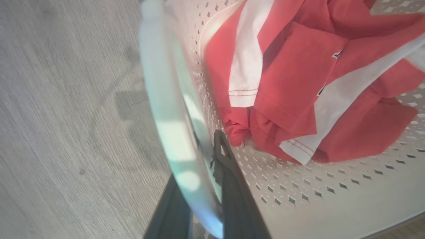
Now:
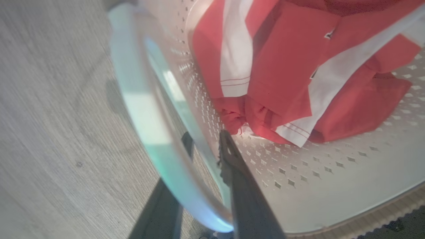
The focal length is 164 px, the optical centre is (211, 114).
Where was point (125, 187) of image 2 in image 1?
[122, 194]
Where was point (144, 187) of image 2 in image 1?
[139, 195]
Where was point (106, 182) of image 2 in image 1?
[105, 189]
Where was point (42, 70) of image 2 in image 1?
[61, 89]
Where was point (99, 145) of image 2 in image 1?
[102, 155]
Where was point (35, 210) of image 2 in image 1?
[34, 215]
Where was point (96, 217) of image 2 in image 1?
[92, 224]
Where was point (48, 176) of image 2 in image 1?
[53, 182]
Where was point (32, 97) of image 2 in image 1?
[49, 111]
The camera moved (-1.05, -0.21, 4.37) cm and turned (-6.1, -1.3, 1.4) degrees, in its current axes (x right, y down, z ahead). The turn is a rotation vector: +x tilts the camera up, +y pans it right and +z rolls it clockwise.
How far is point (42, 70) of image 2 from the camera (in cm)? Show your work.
Same point in image 1: (61, 89)
Lens distortion: too large to triangulate
Depth ≈ 19.7 cm
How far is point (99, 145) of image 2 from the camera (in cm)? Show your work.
Same point in image 1: (102, 155)
Lens distortion: small
Corrected for the turn = (102, 155) rotated by (6.1, 1.3, -1.4) degrees = (110, 139)
Parallax in x = 110 − 99 = 11 px
Pixels from centre = 110 − 211 = -101 px
Depth = (focal length × move right − pixels from centre × move ahead) / parallax = (164 × (-1.05) − (-101) × 4.37) / 11 = (-172.2 − (-441.37)) / 11 = 269.17 / 11 = 24.5 cm
